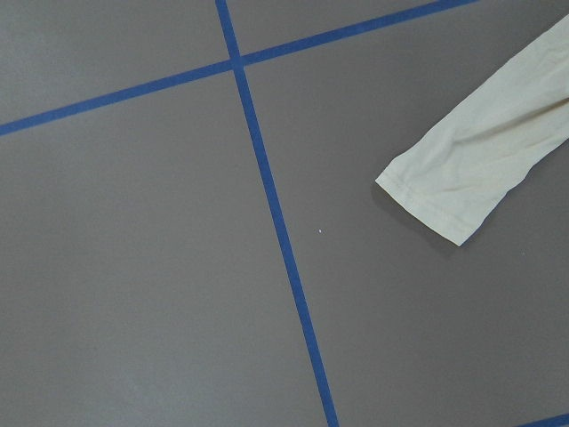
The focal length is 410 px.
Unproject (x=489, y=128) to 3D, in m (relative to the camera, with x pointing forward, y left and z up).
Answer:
(0.371, -0.184, 0.078)

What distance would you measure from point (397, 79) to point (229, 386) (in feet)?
1.075

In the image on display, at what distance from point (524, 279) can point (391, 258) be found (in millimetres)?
123

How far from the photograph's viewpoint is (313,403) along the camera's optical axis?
389mm

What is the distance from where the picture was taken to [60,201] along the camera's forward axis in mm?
395

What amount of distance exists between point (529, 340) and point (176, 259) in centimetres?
33.7

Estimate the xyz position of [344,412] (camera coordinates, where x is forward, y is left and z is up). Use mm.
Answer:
(388, -56, -184)

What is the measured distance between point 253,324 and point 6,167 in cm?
28.1

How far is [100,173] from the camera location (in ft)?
1.292

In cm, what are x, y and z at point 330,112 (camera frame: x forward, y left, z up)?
(38.6, -4.2, 9.6)

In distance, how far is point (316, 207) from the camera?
387mm

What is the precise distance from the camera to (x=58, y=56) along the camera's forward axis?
394 mm

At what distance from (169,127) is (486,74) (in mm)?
299

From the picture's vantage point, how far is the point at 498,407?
1.252 ft

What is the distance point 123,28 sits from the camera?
1.285 ft

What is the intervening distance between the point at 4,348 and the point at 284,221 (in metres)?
0.299

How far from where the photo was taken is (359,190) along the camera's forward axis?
0.385 metres

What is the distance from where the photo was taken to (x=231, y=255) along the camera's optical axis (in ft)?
1.279
